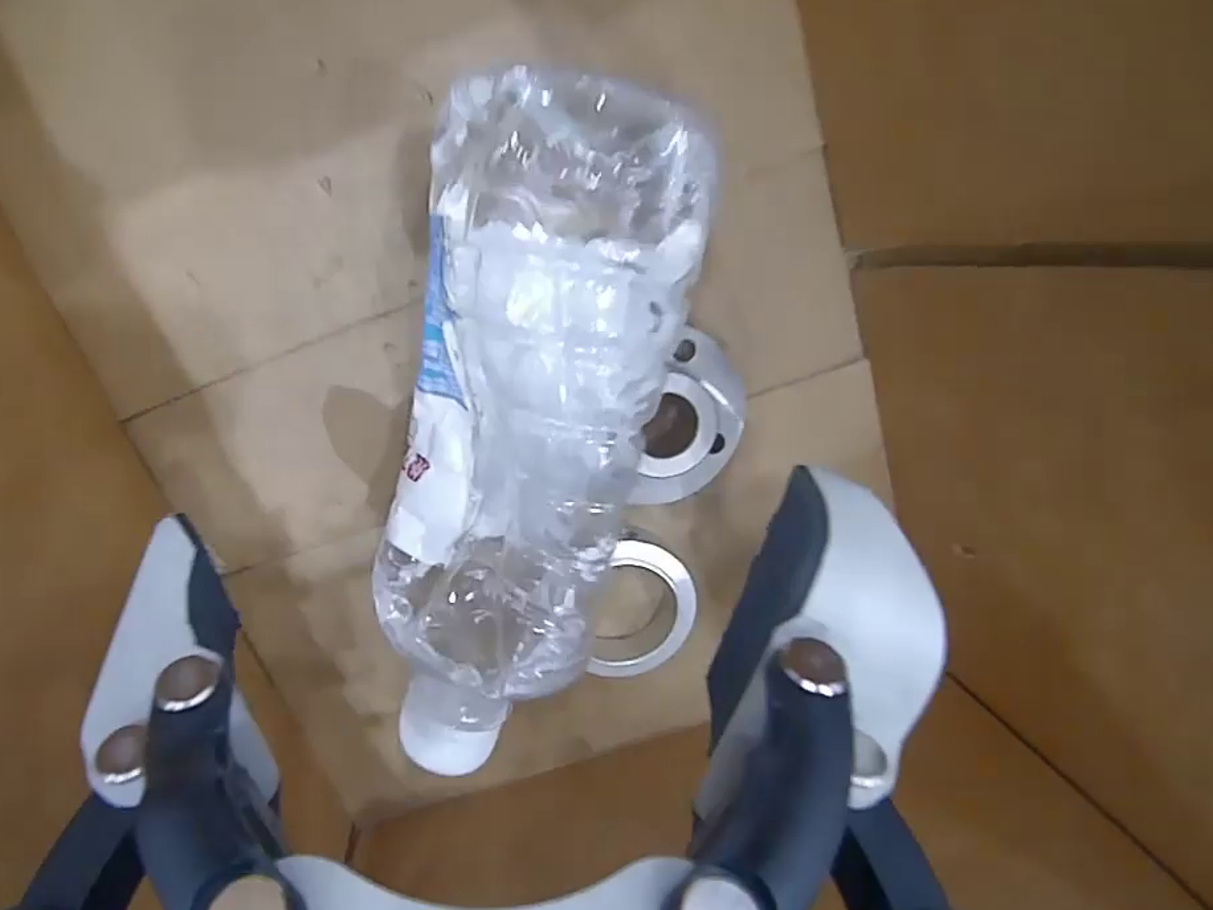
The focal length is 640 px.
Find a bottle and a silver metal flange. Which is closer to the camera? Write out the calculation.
Bottle: at (570, 184), depth ≈ 13.3 cm
Silver metal flange: at (694, 432), depth ≈ 19.2 cm
Depths: 13.3 < 19.2
Closer: bottle
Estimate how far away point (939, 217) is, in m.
0.136
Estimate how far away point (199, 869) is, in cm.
6.2
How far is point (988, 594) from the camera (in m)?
0.171
